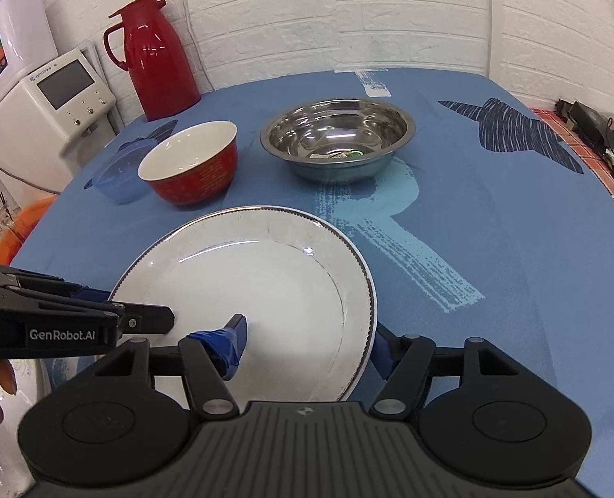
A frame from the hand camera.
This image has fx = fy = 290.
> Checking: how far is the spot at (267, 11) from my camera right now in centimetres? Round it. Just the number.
48
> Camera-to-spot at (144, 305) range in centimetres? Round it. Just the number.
14
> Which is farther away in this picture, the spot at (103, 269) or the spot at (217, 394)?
spot at (103, 269)
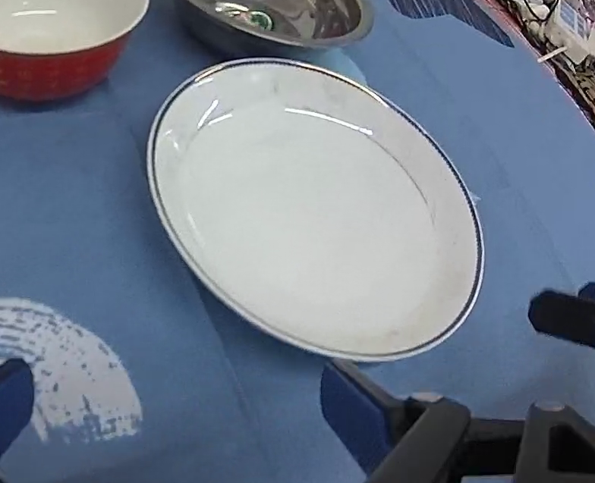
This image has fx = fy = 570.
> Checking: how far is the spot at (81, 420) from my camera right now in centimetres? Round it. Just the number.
20
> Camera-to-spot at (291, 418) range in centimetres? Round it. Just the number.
23
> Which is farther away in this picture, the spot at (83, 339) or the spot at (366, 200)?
spot at (366, 200)
